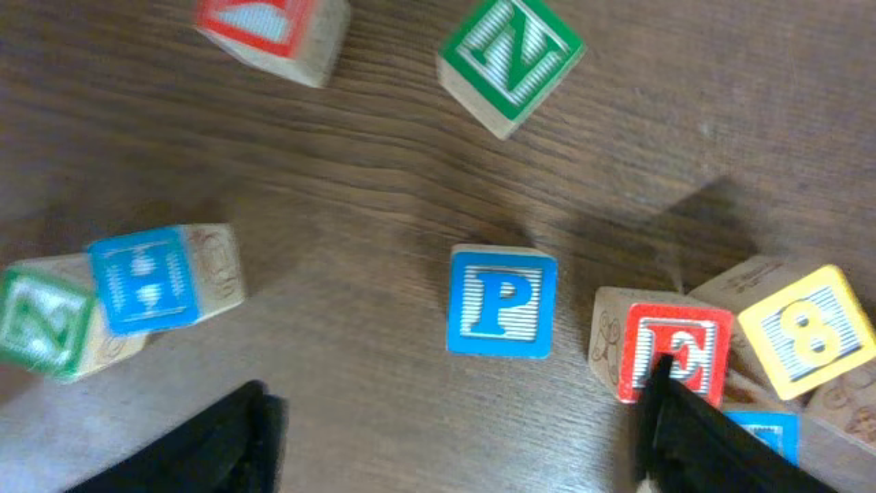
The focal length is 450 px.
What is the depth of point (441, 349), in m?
0.165
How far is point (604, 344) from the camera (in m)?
0.147
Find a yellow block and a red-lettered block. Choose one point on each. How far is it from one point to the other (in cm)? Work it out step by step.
Yellow block: at (808, 327), depth ≈ 12.7 cm
Red-lettered block: at (281, 34), depth ≈ 12.7 cm
Difference in the image plane ≈ 17.4 cm
Depth difference = 12.7 - 12.7 = 0.0 cm
Total distance = sqrt(difference in the image plane^2 + depth difference^2) = sqrt(17.4^2 + 0.0^2) = 17.4 cm
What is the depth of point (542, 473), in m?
0.166
